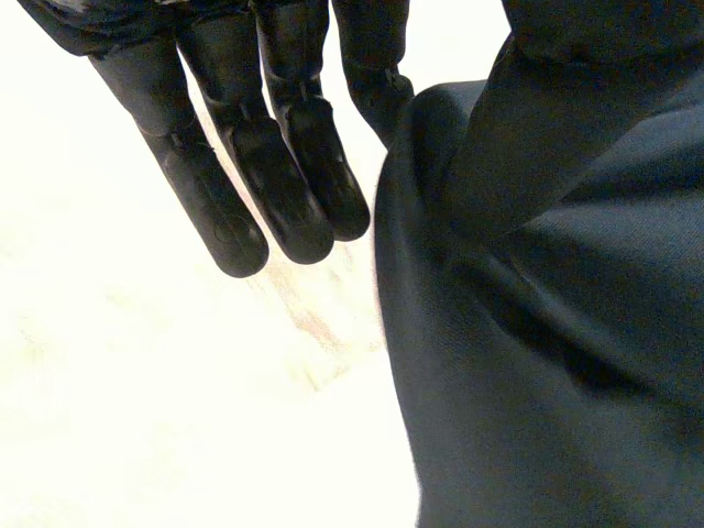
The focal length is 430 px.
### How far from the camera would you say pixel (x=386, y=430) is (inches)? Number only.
20.1

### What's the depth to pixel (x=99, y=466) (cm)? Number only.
53.5

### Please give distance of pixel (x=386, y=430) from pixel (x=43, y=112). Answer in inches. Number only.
22.3

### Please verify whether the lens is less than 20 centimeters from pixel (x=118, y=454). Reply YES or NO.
NO

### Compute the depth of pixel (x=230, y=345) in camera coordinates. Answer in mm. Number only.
600

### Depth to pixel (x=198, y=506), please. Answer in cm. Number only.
55.8

